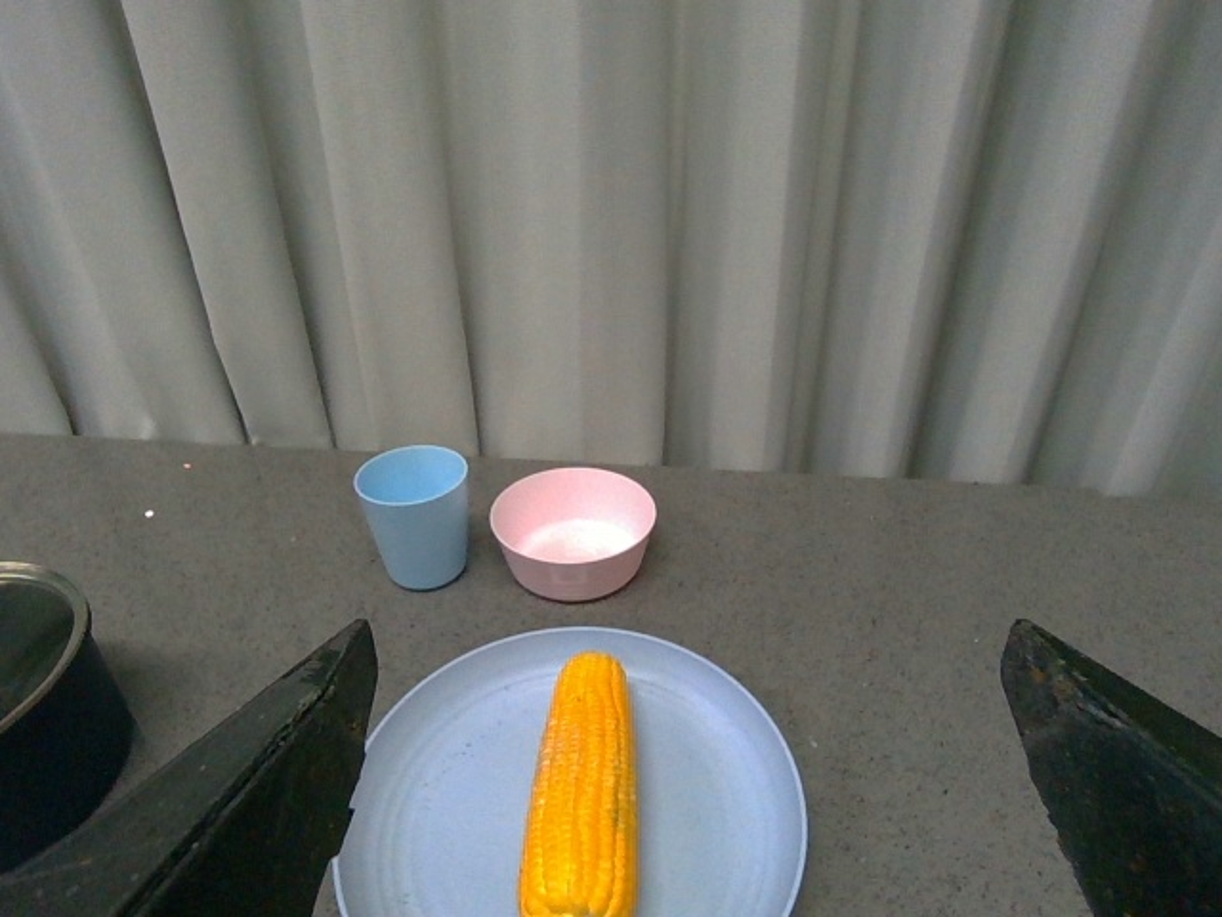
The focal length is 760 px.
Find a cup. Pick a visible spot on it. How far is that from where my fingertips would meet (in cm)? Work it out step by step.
Where the fingertips would meet: pixel (671, 638), depth ≈ 10.0 cm
Cup: pixel (396, 488), depth ≈ 56.3 cm
Ahead = object depth - fingertip depth = 56.3 - 10.0 = 46.3 cm
Right of the fingertips ≈ -16.7 cm
Down from the fingertips ≈ -0.7 cm
Straight-line distance = sqrt(ahead^2 + right^2 + down^2) = sqrt(46.3^2 + (-16.7)^2 + (-0.7)^2) = 49.2 cm
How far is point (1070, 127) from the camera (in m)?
0.530
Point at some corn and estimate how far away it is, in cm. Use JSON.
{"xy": [579, 851], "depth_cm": 32.0}
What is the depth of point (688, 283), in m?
0.637
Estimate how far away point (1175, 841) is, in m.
0.072
